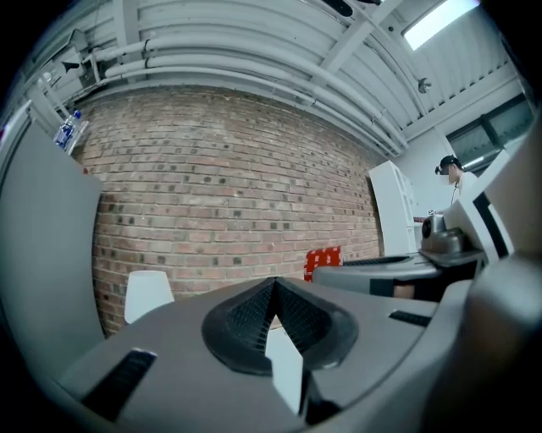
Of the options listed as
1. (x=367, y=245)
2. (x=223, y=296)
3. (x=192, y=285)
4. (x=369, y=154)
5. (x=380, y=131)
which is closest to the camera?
(x=223, y=296)

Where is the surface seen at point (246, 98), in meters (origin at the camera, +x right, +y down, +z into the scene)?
(-0.229, -0.992, 0.871)

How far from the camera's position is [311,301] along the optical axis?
6.2 cm

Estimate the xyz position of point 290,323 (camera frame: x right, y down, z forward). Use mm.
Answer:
(14, 83, 78)

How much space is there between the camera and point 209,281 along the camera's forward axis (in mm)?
521

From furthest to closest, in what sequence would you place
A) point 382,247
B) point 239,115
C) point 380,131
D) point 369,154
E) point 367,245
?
point 369,154, point 380,131, point 382,247, point 367,245, point 239,115

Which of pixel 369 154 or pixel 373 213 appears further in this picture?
pixel 369 154

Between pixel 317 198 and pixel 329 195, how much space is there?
12.7 cm

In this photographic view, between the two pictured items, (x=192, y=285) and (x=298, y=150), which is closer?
(x=192, y=285)

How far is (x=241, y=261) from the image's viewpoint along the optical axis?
59.6cm

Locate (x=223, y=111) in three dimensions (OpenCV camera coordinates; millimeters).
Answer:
(-358, -754, 761)

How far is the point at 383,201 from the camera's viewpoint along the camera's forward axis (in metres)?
1.004

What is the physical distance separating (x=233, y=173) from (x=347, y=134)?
1548mm

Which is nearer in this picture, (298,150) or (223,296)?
(223,296)

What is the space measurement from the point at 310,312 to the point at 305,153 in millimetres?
1039

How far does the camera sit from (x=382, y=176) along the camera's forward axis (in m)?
1.005

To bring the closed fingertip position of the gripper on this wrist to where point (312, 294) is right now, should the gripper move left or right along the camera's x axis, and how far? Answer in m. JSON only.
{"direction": "right", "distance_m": 0.017}

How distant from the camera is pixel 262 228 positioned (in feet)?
2.203

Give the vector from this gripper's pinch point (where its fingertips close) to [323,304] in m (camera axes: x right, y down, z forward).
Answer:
(0.019, -0.004, -0.053)

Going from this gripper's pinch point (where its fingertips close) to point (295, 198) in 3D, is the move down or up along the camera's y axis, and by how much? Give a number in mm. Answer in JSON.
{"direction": "up", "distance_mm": 147}

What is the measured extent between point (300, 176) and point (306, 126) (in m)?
0.595

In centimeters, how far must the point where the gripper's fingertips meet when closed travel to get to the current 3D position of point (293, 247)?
62.9

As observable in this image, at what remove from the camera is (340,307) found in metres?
0.052

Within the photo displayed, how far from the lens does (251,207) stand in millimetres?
677

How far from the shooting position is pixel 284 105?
3.333ft

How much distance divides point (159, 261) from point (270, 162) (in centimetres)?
82.0

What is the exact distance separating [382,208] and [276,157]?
1103 mm
